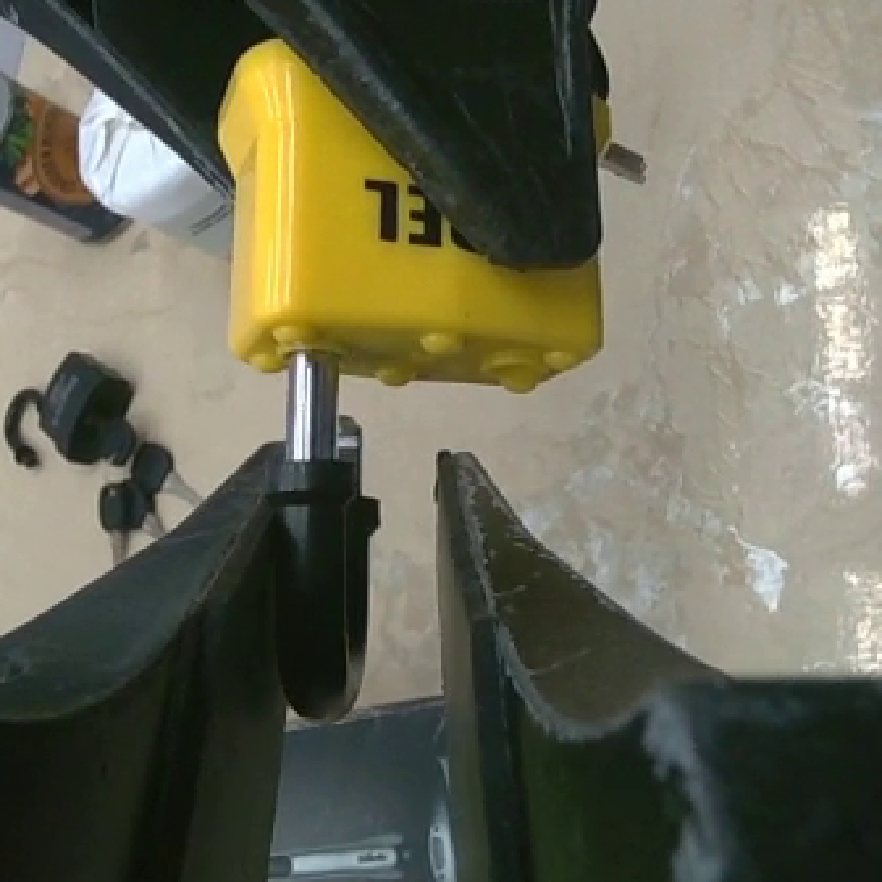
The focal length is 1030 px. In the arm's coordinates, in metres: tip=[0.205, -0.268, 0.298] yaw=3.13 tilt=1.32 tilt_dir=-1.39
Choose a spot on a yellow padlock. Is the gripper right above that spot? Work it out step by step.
Yellow padlock: at (353, 271)
Going straight down, the gripper lands at: (866, 636)
Error right in the image ≈ 0.026 m, ignoring height (the point only appears left of the landing spot because of the viewpoint)
Error up in the image ≈ 0.011 m
Image right, in the arm's axes = (cos(yaw), sin(yaw)) = (cos(3.13), sin(3.13)) = (-1.000, 0.012)
Image up, in the arm's axes = (-sin(yaw), cos(yaw)) = (-0.012, -1.000)
Move = error right * image right + error up * image up = 0.026 * (-1.000, 0.012) + 0.011 * (-0.012, -1.000) = (-0.026, -0.011) m
Goal = tip + move = (0.205, -0.268) + (-0.026, -0.011) = (0.179, -0.279) m
Length of the move = sqrt((-0.026)^2 + (-0.011)^2) = 0.028 m
Lined up (within 0.02 m)? 0.028 >= 0.02, so no
